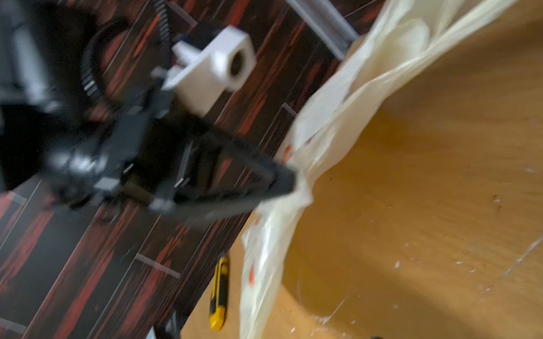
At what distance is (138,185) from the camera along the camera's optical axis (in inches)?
6.26

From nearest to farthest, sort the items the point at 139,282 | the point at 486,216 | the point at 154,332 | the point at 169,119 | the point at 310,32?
the point at 169,119
the point at 486,216
the point at 154,332
the point at 139,282
the point at 310,32

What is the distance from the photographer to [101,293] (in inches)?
22.78

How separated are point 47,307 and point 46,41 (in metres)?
0.603

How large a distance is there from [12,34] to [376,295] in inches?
13.68

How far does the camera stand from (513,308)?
20.2 cm

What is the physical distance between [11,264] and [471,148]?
764mm

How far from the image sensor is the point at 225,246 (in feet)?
2.229

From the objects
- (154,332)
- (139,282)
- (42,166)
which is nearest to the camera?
(42,166)

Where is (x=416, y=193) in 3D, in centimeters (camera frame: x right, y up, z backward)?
(15.3, -2.6, -31.5)

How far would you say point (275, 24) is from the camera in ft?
2.174

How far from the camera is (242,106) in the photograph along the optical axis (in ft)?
2.150

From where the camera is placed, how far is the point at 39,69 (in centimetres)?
17.4

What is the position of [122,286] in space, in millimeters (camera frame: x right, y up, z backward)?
(-335, -248, -595)

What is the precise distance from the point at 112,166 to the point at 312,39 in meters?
0.645

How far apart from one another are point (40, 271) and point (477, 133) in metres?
0.745

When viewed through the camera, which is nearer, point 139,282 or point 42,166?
point 42,166

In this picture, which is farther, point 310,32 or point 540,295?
point 310,32

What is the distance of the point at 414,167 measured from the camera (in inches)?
13.25

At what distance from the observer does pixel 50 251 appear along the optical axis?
53.2cm

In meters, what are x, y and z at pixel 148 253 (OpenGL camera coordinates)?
(-0.278, -0.180, -0.609)

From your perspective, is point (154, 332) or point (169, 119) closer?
point (169, 119)

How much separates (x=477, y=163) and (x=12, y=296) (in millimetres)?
788
